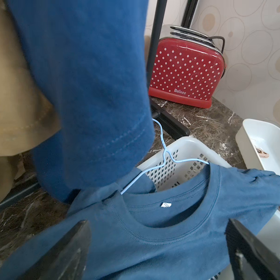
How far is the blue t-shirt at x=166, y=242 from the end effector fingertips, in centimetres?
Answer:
14.8 centimetres
